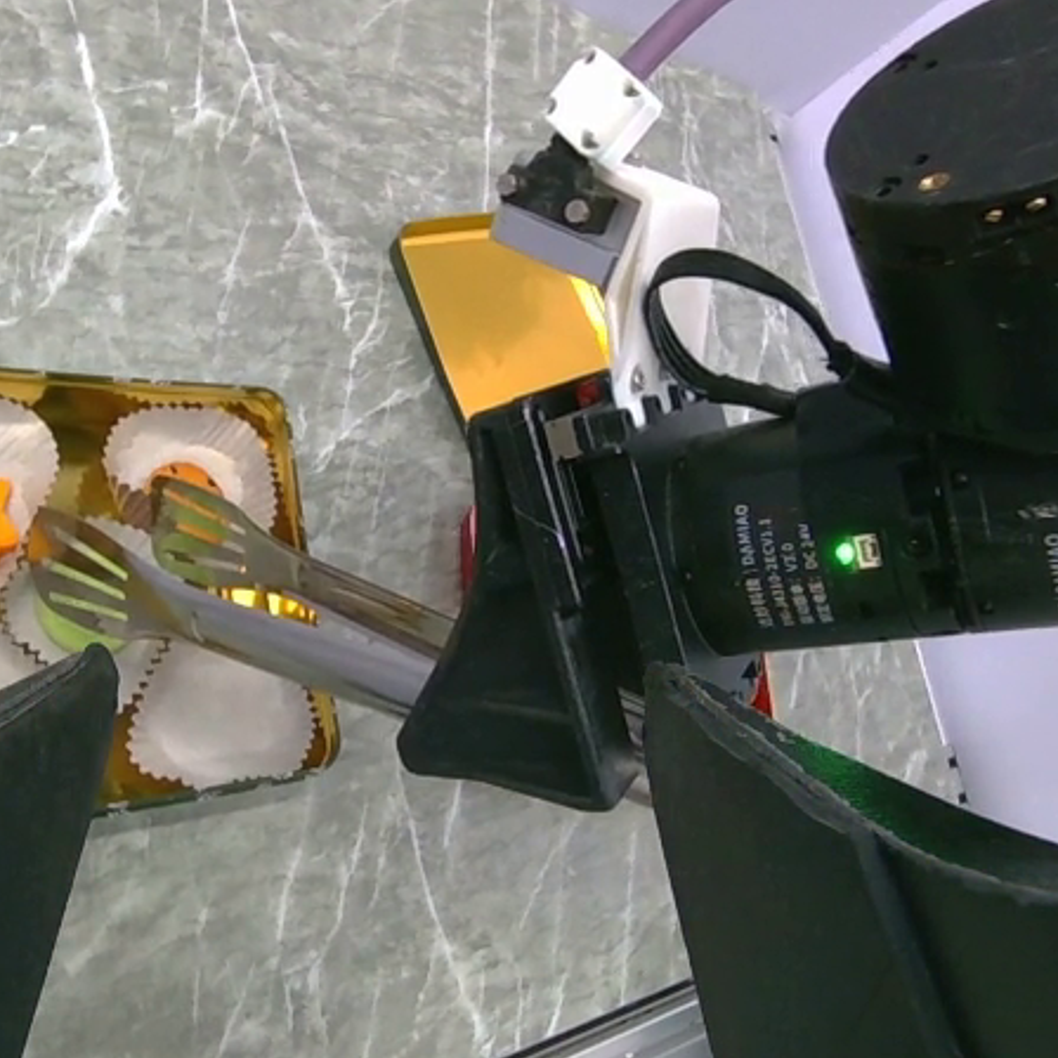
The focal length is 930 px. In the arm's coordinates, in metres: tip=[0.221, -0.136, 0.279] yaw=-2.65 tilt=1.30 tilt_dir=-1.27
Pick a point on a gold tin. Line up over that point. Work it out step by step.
Gold tin: pixel (76, 407)
Where the gripper would land: (14, 811)
Gap right in the image ≈ -0.007 m (measured in the arm's xy plane; from this camera angle, the point appears right of the landing spot)
Gap up in the image ≈ 0.163 m
Image right, in the arm's axes = (cos(yaw), sin(yaw)) = (cos(-2.65), sin(-2.65)) = (-0.882, -0.472)
Image up, in the arm's axes = (-sin(yaw), cos(yaw)) = (0.472, -0.882)
Move = gap right × image right + gap up × image up = -0.007 × (-0.882, -0.472) + 0.163 × (0.472, -0.882) = (0.083, -0.140) m
New position = tip + move = (0.221, -0.136) + (0.083, -0.140) = (0.304, -0.276) m
Length of the move = √(0.083² + (-0.140)²) = 0.163 m
Lined up already (within 0.02 m)? 0.163 ≥ 0.02, so no
